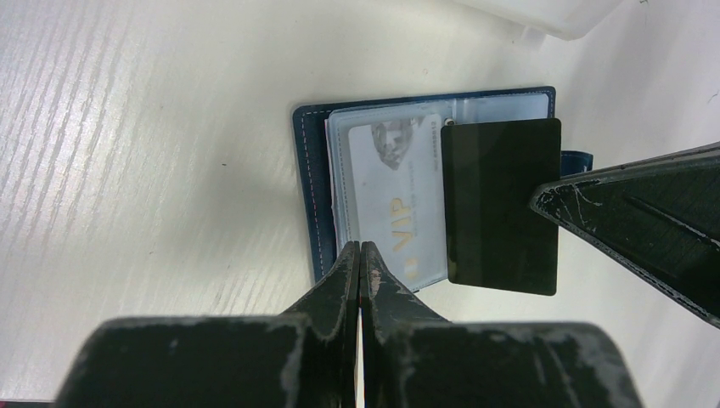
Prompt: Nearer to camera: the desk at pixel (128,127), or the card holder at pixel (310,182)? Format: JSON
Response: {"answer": "desk"}

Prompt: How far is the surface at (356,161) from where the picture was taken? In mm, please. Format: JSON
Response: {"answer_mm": 165}

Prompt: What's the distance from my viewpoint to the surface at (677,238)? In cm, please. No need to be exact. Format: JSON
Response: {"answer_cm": 14}

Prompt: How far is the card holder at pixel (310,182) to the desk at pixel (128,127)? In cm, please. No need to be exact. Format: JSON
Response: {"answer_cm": 7}

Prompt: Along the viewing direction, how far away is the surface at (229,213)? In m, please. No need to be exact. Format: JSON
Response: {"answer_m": 0.15}

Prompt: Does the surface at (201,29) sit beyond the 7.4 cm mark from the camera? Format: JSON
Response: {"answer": true}

